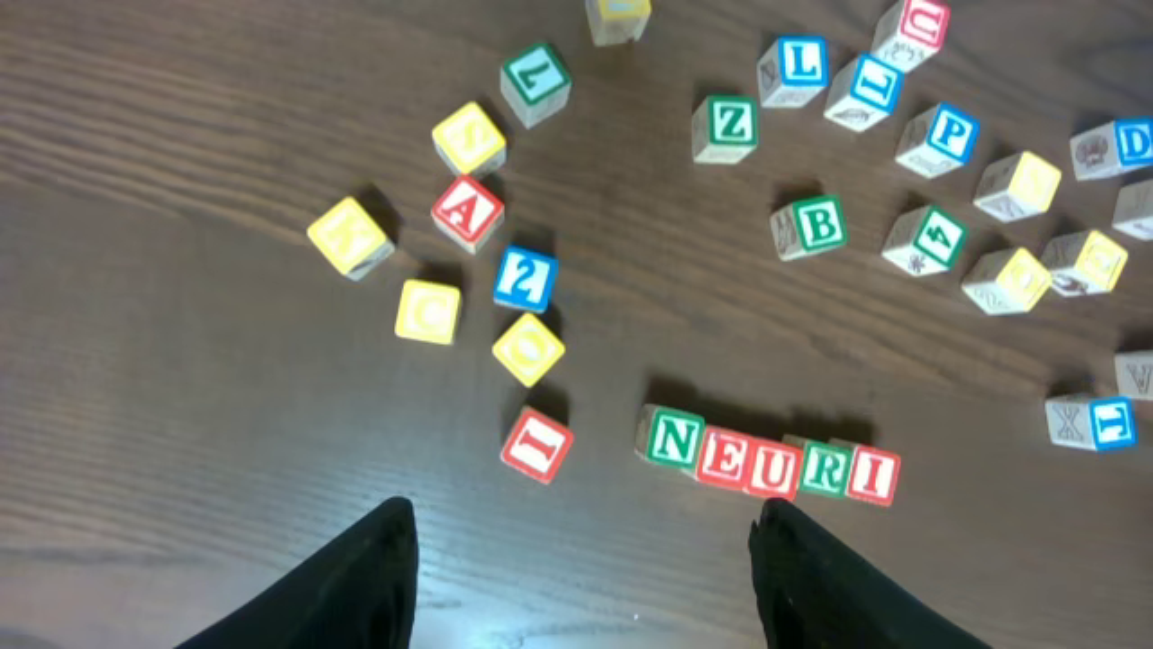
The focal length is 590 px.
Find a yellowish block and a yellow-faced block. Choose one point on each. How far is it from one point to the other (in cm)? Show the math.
Yellowish block: pixel (471, 143), depth ≈ 31.9 cm
Yellow-faced block: pixel (526, 350), depth ≈ 31.6 cm
Difference in the image plane ≈ 11.7 cm
Depth difference = 31.9 - 31.6 = 0.3 cm
Straight-line distance = √(difference in the image plane² + depth difference²) = √(11.7² + 0.3²) = 11.7 cm
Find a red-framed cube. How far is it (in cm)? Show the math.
Location: (537, 442)
Edges: (523, 473), (551, 418)
Size in pixels = √((551 - 523)² + (473 - 418)²) = 62 px
True size ≈ 3.3 cm
Distance from the camera = focal length × true size / size in pixels = 590 × 3.3 / 62 = 31.4 cm
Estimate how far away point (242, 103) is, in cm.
33.2
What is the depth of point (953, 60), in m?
0.396
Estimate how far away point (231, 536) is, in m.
0.319
